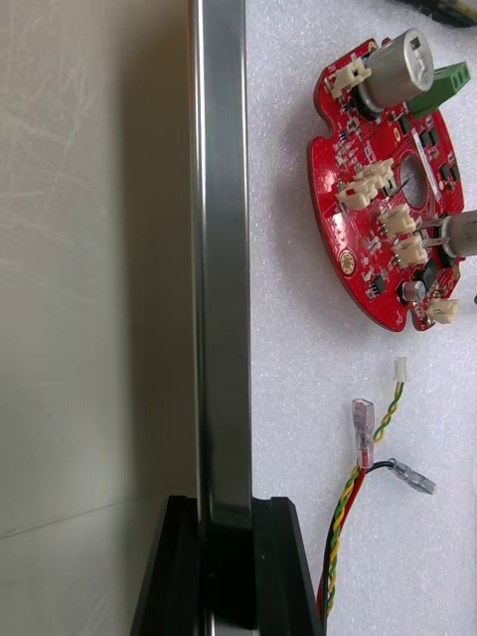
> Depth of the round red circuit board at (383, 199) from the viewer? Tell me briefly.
Around 15.0 centimetres.
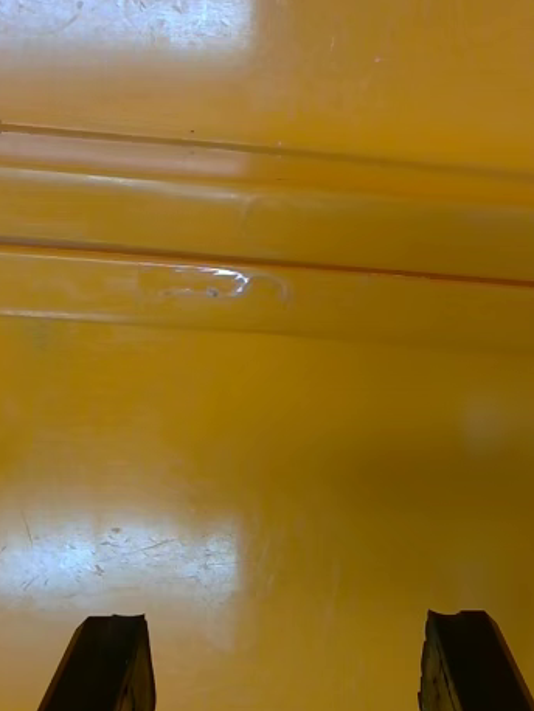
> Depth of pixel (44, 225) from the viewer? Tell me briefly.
Around 12.5 centimetres.
